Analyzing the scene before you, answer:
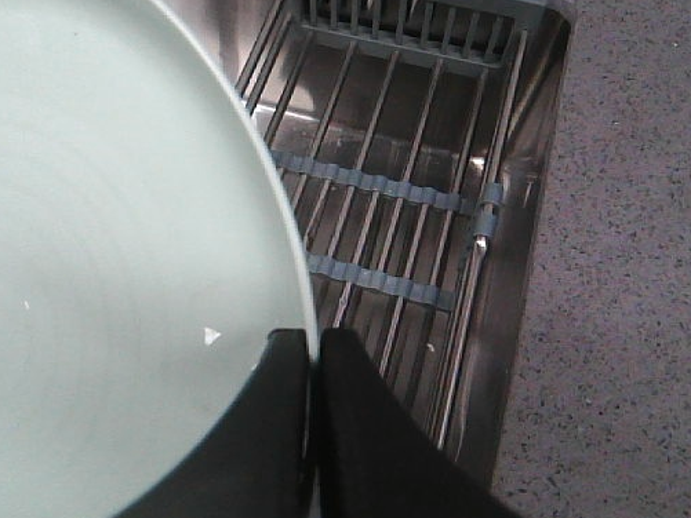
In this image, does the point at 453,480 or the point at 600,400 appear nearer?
the point at 453,480

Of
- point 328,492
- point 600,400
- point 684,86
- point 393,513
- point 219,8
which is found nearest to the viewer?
point 393,513

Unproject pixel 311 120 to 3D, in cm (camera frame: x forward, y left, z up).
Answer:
(48.7, 2.4, 10.0)

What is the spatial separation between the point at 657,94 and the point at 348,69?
21.1 centimetres

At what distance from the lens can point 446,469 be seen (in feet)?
0.260

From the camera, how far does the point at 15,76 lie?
0.153 metres

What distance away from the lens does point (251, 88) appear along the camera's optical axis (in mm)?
479

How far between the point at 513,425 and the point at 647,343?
81 mm

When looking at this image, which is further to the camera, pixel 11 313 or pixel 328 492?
pixel 11 313

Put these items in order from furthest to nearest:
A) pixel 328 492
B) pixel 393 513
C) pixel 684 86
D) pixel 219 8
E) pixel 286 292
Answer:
pixel 219 8 > pixel 684 86 > pixel 286 292 > pixel 328 492 > pixel 393 513

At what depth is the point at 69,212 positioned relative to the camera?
5.97 inches

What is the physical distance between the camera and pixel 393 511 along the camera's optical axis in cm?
6.9

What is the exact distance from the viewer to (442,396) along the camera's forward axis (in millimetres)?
356

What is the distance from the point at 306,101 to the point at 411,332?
192 millimetres

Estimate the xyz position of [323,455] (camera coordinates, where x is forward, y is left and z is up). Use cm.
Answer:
(10.3, 0.3, -2.9)

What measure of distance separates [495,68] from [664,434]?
0.285 m

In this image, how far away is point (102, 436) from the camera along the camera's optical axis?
151 mm

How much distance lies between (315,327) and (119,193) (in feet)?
0.185

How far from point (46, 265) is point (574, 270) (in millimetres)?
290

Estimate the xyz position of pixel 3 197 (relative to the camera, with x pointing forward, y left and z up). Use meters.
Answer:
(0.156, 0.079, 0.014)

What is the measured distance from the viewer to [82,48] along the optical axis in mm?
146

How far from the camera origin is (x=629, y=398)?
34.3cm

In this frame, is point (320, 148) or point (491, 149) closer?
point (491, 149)
